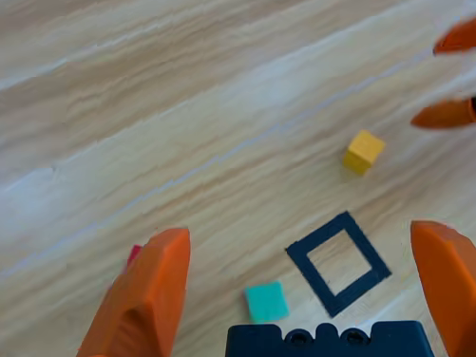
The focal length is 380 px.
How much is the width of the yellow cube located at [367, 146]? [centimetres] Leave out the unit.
3.9
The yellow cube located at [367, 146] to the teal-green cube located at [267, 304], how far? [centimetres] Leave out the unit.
24.3
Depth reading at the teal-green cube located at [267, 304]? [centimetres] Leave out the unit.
41.6
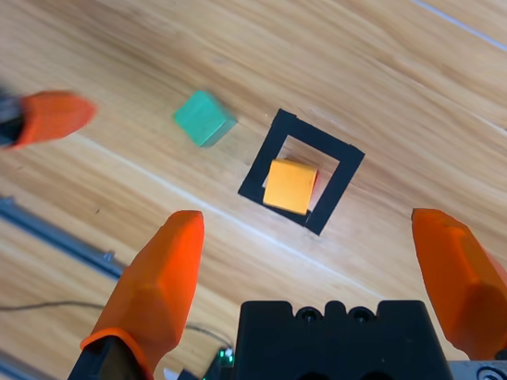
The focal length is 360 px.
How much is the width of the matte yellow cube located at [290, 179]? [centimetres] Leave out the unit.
3.9
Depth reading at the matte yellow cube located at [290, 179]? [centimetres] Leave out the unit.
31.3
